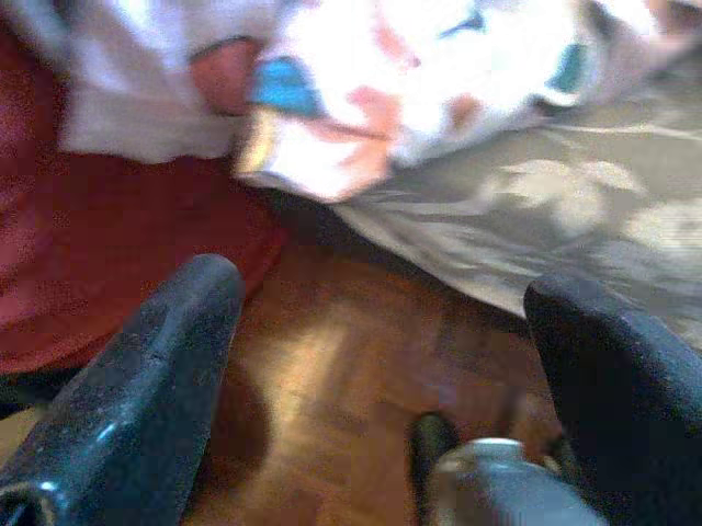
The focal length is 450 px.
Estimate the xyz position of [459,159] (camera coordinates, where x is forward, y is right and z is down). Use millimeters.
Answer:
(302, 75, -71)

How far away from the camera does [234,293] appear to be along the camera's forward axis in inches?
3.80

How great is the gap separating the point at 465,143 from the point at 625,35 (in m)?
0.099

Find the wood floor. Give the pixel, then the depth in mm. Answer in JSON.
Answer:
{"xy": [328, 406], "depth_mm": 667}

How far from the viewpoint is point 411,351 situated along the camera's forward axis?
0.669 metres

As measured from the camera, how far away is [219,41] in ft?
0.880

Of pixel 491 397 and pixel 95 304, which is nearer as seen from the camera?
pixel 95 304

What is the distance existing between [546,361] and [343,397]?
605mm

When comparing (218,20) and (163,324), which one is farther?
(218,20)

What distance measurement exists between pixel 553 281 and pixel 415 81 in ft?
0.585

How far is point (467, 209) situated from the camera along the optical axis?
334 mm

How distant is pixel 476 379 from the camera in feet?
2.140

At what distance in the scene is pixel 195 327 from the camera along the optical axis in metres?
0.073

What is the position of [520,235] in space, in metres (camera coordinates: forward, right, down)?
(0.341, 0.133, -0.022)

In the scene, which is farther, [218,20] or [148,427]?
[218,20]

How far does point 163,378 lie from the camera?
0.062 m

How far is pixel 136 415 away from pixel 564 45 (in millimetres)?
277

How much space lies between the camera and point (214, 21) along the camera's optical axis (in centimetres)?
26.3
